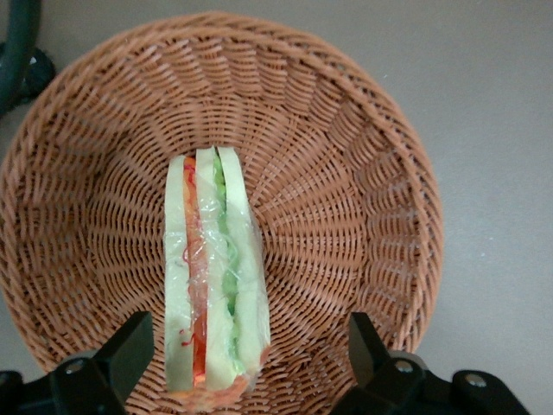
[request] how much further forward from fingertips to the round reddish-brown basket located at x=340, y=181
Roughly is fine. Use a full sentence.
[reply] The gripper's remaining advance to be level with the round reddish-brown basket located at x=340, y=181 is 0.09 m.
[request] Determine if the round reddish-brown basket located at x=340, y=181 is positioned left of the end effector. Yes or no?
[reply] no
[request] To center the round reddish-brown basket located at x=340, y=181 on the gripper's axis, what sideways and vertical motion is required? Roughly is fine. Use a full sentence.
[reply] In the gripper frame, pointing the fingers straight at the round reddish-brown basket located at x=340, y=181 calls for a shift of 0.06 m right and 0.06 m up.
